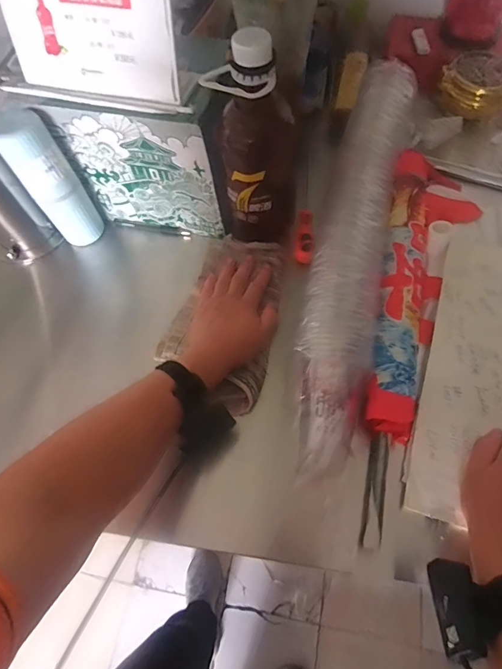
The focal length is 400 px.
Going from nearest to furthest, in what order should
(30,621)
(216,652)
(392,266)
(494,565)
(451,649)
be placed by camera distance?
(30,621)
(451,649)
(494,565)
(392,266)
(216,652)

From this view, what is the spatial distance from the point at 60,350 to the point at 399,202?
0.815 m

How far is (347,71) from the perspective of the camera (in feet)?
2.330

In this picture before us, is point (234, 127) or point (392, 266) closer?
point (234, 127)

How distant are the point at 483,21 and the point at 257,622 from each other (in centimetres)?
148.8

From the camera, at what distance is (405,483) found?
1.448 ft

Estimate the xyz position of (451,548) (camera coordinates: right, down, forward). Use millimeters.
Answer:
(220, 234, 430)

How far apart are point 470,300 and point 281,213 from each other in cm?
28.4

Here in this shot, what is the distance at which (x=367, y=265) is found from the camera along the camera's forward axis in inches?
19.73

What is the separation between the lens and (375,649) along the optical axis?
1082mm

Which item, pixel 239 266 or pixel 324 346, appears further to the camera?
pixel 239 266

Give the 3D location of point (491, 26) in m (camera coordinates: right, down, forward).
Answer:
(0.422, -0.540, 0.678)

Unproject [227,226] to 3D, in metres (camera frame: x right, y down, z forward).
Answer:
(-0.035, -0.164, 0.606)

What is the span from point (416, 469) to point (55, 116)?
0.609m

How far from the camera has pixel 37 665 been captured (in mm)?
1134

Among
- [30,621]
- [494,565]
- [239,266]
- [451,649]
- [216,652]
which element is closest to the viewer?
[30,621]

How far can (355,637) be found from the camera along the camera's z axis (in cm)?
110.3

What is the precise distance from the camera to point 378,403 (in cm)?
45.3

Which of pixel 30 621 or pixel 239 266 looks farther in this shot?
pixel 239 266

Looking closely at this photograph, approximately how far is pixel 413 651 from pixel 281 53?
1.379 meters

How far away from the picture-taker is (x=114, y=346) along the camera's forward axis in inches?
40.48

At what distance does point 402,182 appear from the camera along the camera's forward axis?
1.943ft

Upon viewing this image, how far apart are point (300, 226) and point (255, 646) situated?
115.3cm
